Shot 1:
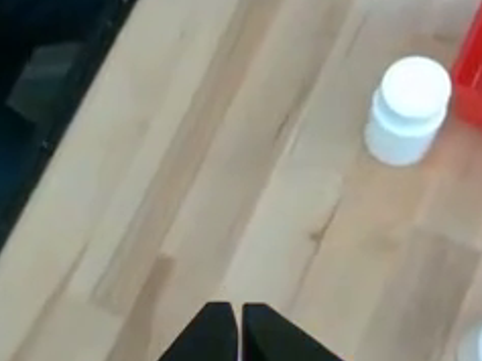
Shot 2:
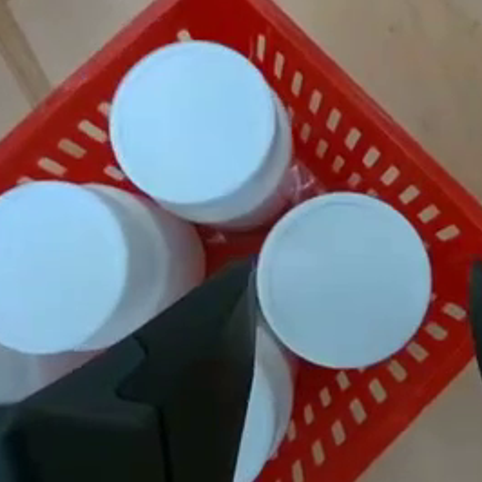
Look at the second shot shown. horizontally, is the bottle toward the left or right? Right.
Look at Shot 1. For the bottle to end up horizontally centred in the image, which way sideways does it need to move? Left.
